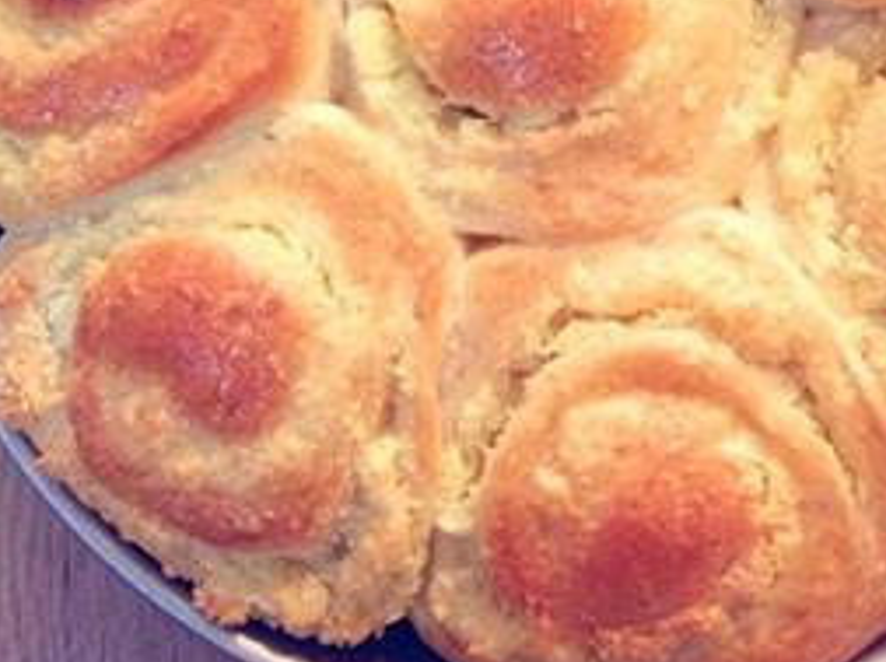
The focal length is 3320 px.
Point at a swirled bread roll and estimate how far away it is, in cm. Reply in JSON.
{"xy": [246, 373], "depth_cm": 54.0}
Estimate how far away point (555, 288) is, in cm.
54.8
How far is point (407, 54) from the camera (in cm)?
55.7
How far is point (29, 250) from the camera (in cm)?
56.6
